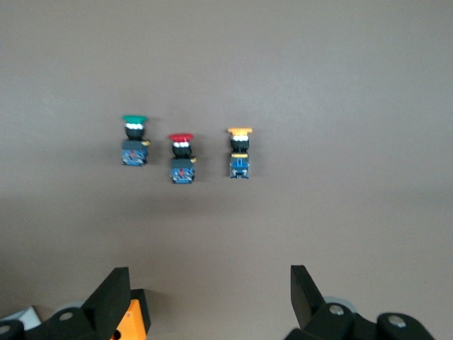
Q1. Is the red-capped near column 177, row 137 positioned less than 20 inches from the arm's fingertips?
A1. yes

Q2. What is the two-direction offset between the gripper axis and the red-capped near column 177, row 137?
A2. left by 2.6 inches and up by 3.2 inches

